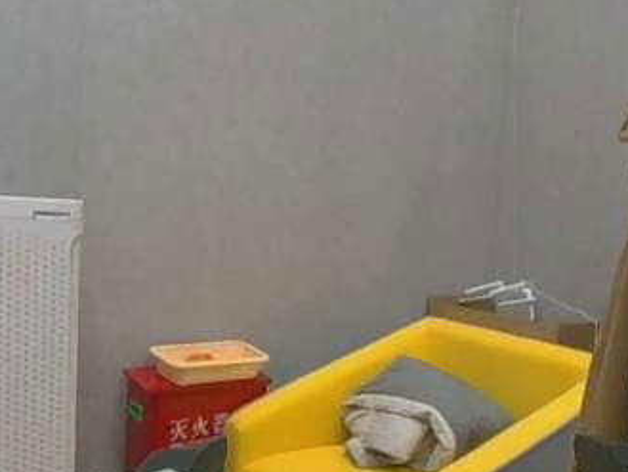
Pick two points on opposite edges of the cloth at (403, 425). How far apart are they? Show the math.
Real size ≈ 35.7 cm
Opposite edges: (352, 460), (465, 384)
Size in the image = sqrt((465 - 352)^2 + (460 - 384)^2) = 136 px
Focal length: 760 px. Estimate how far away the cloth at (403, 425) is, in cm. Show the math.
Depth = focal length * real size / size in the image = 760 * 35.7 / 136 = 199.5 cm
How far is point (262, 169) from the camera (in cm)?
226.5
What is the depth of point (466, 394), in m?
1.970
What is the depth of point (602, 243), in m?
2.471
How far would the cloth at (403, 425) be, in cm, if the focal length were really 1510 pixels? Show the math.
Depth = focal length * real size / size in the image = 1510 * 35.7 / 136 = 396.4 cm
